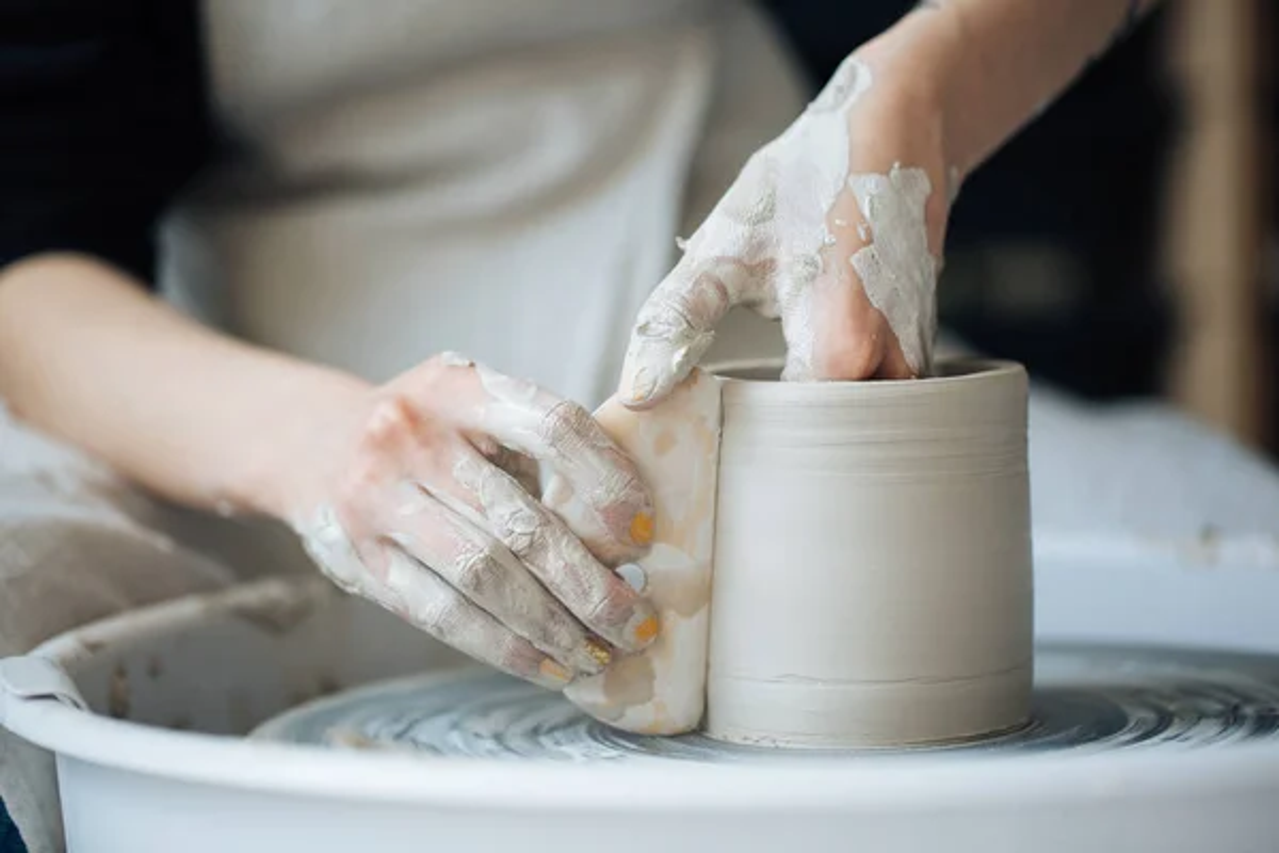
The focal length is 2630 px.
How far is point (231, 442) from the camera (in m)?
1.17
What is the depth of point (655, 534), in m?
1.01
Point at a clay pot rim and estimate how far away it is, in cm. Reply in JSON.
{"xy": [949, 378], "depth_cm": 100.6}
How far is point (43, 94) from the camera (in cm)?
135.4
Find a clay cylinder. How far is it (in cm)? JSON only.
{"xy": [872, 561], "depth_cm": 99.8}
